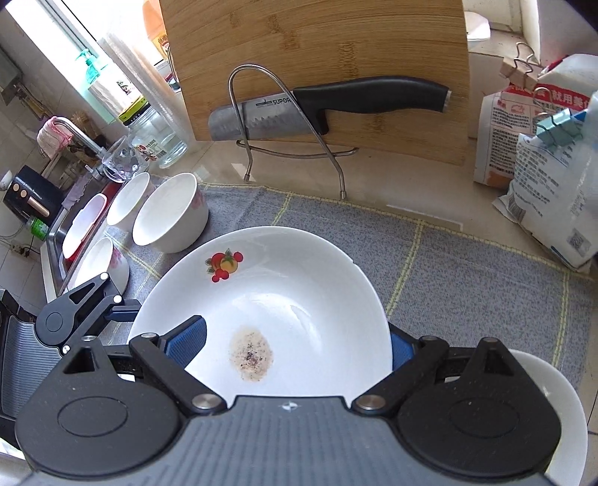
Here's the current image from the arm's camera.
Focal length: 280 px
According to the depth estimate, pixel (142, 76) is 0.344 m from the camera.
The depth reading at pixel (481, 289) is 0.176 m.
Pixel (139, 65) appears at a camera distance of 0.328 m.
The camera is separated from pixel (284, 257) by 0.165 m.
